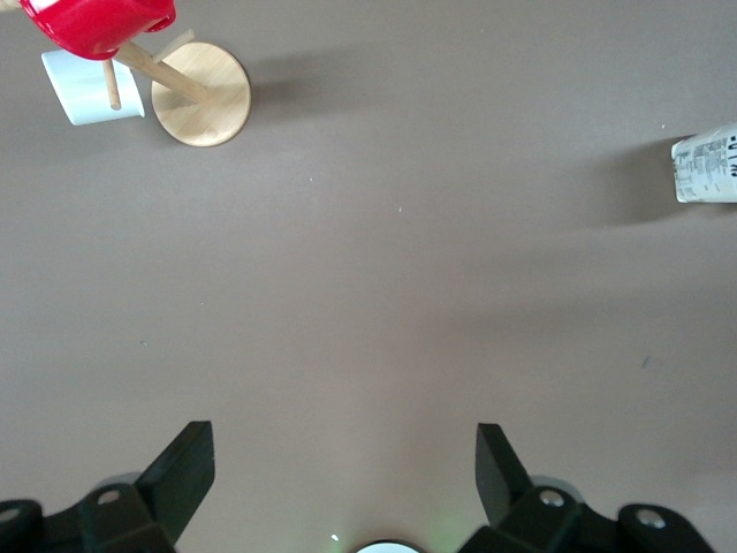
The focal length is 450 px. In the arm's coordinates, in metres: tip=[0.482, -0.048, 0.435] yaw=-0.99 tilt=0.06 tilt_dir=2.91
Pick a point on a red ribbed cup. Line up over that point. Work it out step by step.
Red ribbed cup: pixel (98, 23)
Spot straight below the gripper: (380, 284)
Gap right in the picture ~ -0.172 m
Gap up in the picture ~ 0.216 m
Picture right, in the arm's axes = (cos(yaw), sin(yaw)) = (cos(-0.99), sin(-0.99)) = (0.549, -0.836)
Picture up, in the arm's axes = (-sin(yaw), cos(yaw)) = (0.836, 0.549)
Move = gap right * picture right + gap up * picture up = -0.172 * (0.549, -0.836) + 0.216 * (0.836, 0.549) = (0.086, 0.262) m
New position = tip + move = (0.482, -0.048) + (0.086, 0.262) = (0.568, 0.214) m
Distance to move = sqrt(0.086**2 + 0.262**2) = 0.276 m
Lined up to begin with (within 0.02 m)? 0.276 >= 0.02, so no
